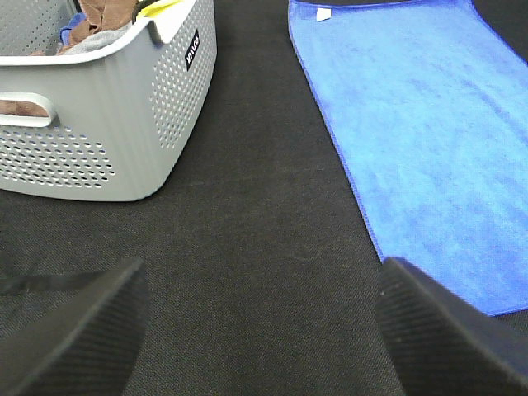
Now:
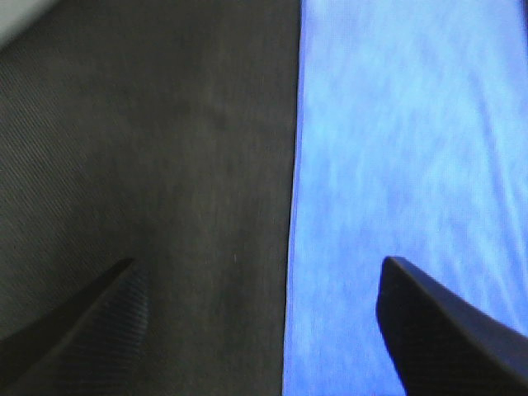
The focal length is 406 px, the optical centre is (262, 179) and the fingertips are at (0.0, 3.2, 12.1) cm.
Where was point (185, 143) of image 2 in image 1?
[275, 196]
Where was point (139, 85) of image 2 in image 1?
[239, 178]
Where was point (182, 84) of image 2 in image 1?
[262, 168]
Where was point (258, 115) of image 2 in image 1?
[313, 166]
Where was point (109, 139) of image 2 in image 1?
[232, 209]
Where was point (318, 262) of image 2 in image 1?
[396, 236]
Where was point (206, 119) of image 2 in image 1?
[282, 179]
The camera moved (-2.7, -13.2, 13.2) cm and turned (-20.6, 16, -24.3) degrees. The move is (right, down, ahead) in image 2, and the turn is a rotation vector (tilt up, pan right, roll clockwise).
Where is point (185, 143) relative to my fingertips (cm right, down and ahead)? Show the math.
In image 1: (275, 196)
Lens distortion: small
Corrected for the turn = (275, 196) rotated by (20.6, -16, 24.3) degrees = (183, 26)
Disparity in y = 26 - 143 = -117 px
Pixels from centre = 26 - 179 = -153 px
Depth = (focal length · move down - pixels from centre · move ahead) / disparity = (406 · (-13.2) - (-153) · 13.2) / (-117) = (-5359.2 - (-2019.6)) / (-117) = -3339.6 / (-117) = 28.5 cm
Right of the camera = (x - centre x) · depth / focal length = (185 - 262) · 28.5 / 406 = -5.4 cm
Down from the camera = (y - centre y) · depth / focal length = (143 - 179) · 28.5 / 406 = -2.5 cm
From the fingertips = (right, down, depth) - fingertips = (-5.4, -2.5, 28.5) - (0.0, 3.2, 12.1) = (-5.4, -5.7, 16.4) cm
Between the fingers? no
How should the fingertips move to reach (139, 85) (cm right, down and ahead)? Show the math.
In image 1: (239, 178)
Lens distortion: small
Corrected for the turn = (239, 178) rotated by (20.6, -16, 24.3) degrees = (153, -13)
Disparity in y = -13 - 85 = -98 px
Pixels from centre = -13 - 179 = -192 px
Depth = (focal length · move down - pixels from centre · move ahead) / disparity = (406 · (-13.2) - (-192) · 13.2) / (-98) = (-5359.2 - (-2534.4)) / (-98) = -2824.8 / (-98) = 28.8 cm
Right of the camera = (x - centre x) · depth / focal length = (139 - 262) · 28.8 / 406 = -8.7 cm
Down from the camera = (y - centre y) · depth / focal length = (85 - 179) · 28.8 / 406 = -6.7 cm
From the fingertips = (right, down, depth) - fingertips = (-8.7, -6.7, 28.8) - (0.0, 3.2, 12.1) = (-8.7, -9.9, 16.7) cm
Between the fingers? no
